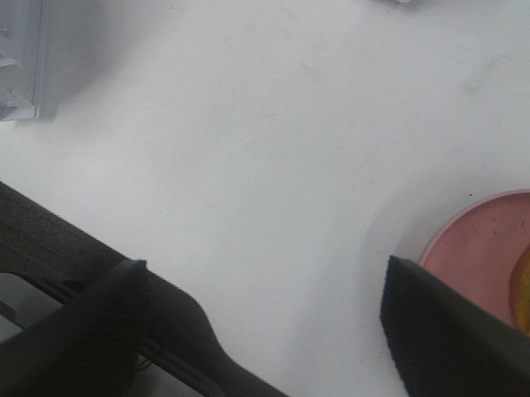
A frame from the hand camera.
Fingertips: closer than 40 cm to the round pink plate located at (x=474, y=252)?
=> yes
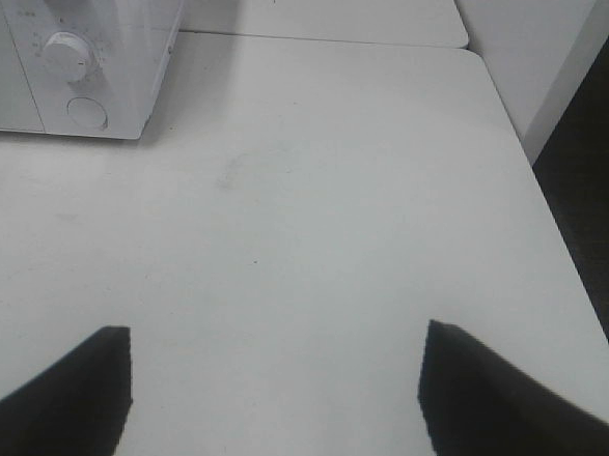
Fingertips: closer than 78 cm to the microwave located at (x=65, y=66)?
=> yes
